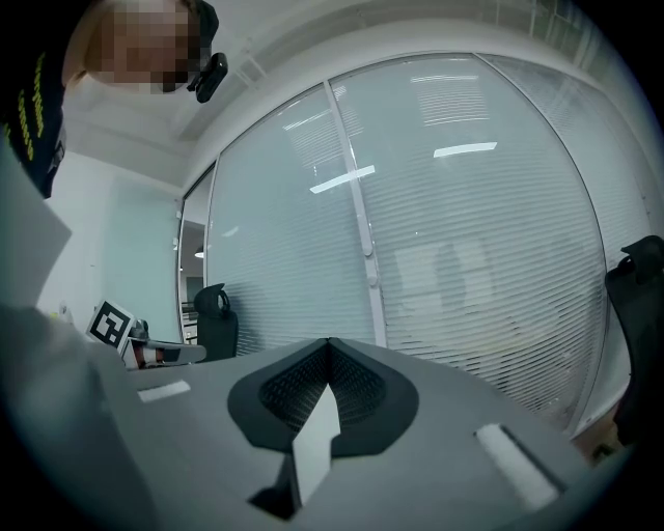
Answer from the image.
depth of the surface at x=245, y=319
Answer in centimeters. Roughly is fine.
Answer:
75 centimeters.
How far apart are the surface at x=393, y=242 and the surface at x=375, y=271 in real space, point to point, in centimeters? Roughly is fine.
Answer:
11 centimeters.
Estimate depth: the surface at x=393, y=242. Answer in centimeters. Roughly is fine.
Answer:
48 centimeters.
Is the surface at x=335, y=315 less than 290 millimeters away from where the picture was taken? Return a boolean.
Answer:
False
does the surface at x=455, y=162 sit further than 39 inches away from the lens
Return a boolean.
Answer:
False
